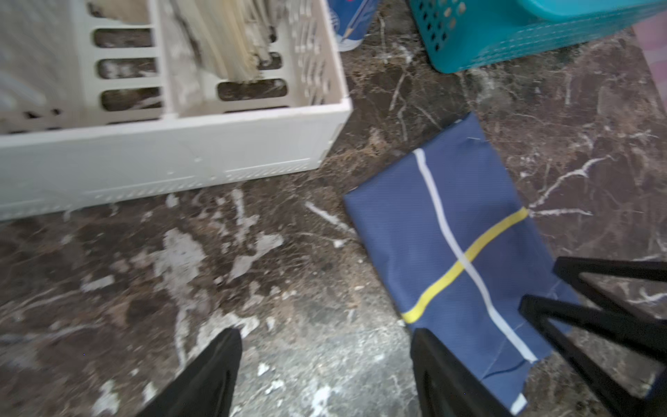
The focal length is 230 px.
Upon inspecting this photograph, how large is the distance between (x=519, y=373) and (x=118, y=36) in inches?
16.81

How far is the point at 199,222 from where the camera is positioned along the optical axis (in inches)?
6.99

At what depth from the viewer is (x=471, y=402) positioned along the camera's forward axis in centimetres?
6.1

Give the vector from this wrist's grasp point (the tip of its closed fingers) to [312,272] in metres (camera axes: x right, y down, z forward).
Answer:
(-0.012, 0.000, 0.096)

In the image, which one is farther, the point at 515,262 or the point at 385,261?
the point at 515,262

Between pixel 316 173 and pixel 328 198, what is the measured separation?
23 millimetres

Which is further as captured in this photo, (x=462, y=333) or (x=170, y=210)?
(x=462, y=333)

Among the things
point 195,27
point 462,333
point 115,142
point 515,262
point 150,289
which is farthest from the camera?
point 515,262

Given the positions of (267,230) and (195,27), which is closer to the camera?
(195,27)

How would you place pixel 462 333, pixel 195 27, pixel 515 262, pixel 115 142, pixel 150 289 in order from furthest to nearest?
pixel 515 262 > pixel 462 333 > pixel 150 289 > pixel 195 27 > pixel 115 142

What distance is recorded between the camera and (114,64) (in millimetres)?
179

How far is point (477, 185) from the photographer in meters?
0.231

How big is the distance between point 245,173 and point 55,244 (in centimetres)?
13.1

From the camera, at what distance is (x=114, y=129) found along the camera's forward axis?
95mm

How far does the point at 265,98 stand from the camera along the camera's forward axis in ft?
0.649

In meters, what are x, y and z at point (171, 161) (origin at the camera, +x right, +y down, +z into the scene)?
(-0.086, -0.024, 0.129)

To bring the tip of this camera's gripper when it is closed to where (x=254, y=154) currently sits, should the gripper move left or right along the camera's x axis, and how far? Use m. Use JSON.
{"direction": "left", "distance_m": 0.045}

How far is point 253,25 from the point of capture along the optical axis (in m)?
0.149

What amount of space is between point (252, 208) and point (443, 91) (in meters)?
0.228

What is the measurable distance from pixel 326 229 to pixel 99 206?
0.165 meters

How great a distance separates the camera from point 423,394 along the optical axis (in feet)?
0.286

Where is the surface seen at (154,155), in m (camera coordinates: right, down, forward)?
(-0.088, -0.025, 0.119)

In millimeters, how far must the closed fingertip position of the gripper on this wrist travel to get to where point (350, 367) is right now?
116

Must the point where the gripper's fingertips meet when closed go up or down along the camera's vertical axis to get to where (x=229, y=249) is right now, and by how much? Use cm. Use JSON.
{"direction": "up", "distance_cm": 2.0}

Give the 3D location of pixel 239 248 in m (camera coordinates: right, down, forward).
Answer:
(-0.068, 0.030, 0.181)

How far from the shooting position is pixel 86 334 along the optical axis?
0.152m

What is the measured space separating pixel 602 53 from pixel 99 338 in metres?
0.626
